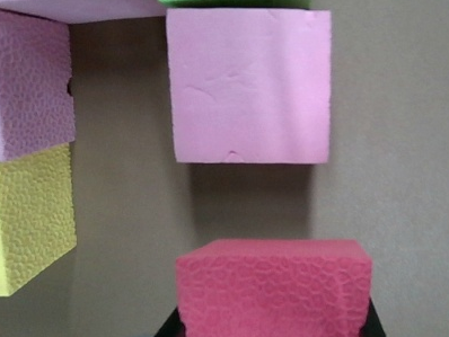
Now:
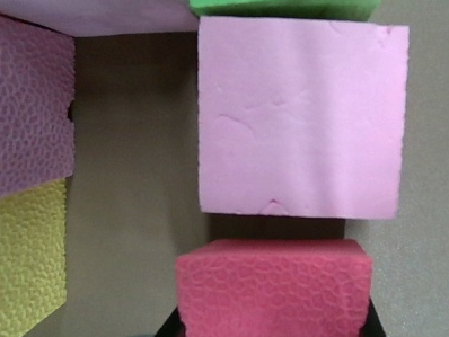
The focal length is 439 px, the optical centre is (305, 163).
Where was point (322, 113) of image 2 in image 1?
[266, 82]
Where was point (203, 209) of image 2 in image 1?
[178, 160]
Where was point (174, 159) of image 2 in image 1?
[158, 124]
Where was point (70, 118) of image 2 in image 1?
[69, 93]
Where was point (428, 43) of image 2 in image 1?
[366, 18]
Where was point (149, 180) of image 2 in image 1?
[139, 142]
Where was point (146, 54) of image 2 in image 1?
[129, 36]
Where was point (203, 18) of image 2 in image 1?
[169, 10]
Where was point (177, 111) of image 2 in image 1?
[158, 83]
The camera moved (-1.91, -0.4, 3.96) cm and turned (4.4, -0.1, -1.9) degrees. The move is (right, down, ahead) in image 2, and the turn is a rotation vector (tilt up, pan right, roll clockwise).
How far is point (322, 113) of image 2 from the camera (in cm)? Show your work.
Same point in image 1: (266, 82)
Lens distortion: small
Without the rotation = (266, 82) rotated by (-4.4, 0.1, 1.9) degrees = (269, 115)
Parallax in x = 269 - 322 = -53 px
Pixels from centre = 269 - 305 = -36 px
Depth = (focal length · move right - pixels from centre · move ahead) / parallax = (439 · (-1.91) - (-36) · 3.96) / (-53) = (-838.49 - (-142.56)) / (-53) = -695.93 / (-53) = 13.1 cm
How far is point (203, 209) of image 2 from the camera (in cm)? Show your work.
Same point in image 1: (178, 160)
Lens distortion: small
Without the rotation = (178, 160) rotated by (-4.4, 0.1, 1.9) degrees = (178, 190)
Parallax in x = 178 - 203 = -25 px
Pixels from centre = 178 - 305 = -127 px
Depth = (focal length · move right - pixels from centre · move ahead) / parallax = (439 · (-1.91) - (-127) · 3.96) / (-25) = (-838.49 - (-502.92)) / (-25) = -335.57 / (-25) = 13.4 cm
